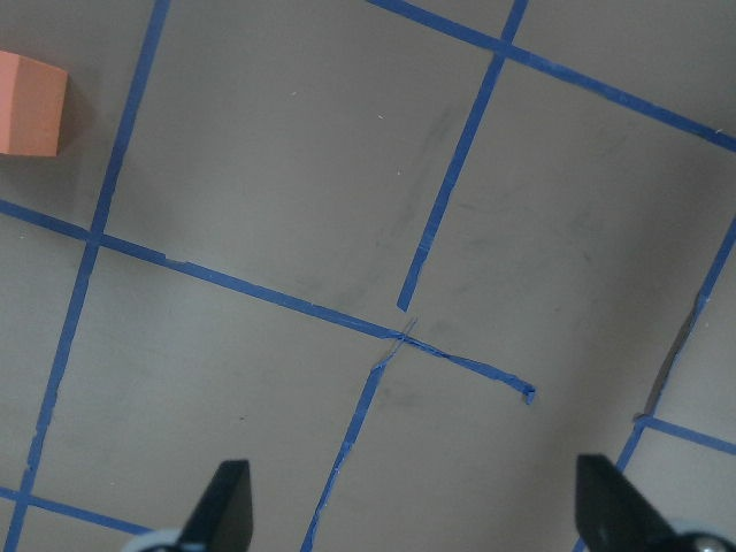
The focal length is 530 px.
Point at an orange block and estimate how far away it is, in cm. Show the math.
Pixel: (31, 85)
Endpoints: (29, 154), (34, 60)
Apparent span = √((34 − 29)² + (154 − 60)²) = 94 px
Actual span ≈ 6.2 cm
Depth = focal length × actual span / apparent span = 530 × 6.2 / 94 = 35.0 cm
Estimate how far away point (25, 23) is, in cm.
37.7
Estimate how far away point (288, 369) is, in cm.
43.9
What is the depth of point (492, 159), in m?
0.41
